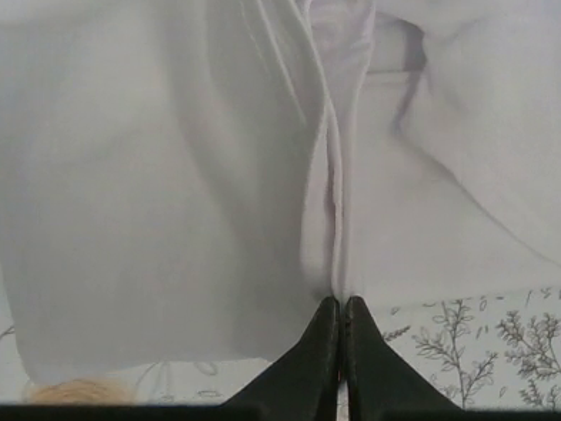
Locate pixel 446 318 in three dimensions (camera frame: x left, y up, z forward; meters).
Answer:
(-0.080, -0.052, 0.262)

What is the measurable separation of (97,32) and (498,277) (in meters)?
0.20

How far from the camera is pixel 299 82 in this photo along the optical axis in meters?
0.20

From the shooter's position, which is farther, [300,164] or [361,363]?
[300,164]

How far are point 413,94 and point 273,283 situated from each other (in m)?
0.10

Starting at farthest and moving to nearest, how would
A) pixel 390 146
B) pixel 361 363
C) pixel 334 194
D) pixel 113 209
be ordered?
pixel 390 146, pixel 113 209, pixel 334 194, pixel 361 363

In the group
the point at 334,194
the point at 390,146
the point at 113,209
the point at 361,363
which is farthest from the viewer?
the point at 390,146

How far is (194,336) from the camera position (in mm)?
231

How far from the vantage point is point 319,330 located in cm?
11.3

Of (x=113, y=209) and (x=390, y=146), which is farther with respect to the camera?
(x=390, y=146)

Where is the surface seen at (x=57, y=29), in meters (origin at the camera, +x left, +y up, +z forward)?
(0.077, 0.063, 0.206)

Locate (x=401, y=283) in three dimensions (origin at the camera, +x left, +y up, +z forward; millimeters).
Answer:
(-56, -34, 255)

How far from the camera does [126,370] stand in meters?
0.24

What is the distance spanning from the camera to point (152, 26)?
208 mm

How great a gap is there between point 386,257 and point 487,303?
0.197ft

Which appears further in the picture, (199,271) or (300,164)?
(199,271)

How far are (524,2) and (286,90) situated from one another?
0.12 metres

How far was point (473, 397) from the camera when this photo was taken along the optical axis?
0.27 meters

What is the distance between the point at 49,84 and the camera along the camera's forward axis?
20.8cm

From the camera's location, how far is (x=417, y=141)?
0.787 feet

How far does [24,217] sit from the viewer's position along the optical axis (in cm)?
21.9

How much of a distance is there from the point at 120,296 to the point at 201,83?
0.09 m

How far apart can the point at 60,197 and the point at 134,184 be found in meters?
0.03
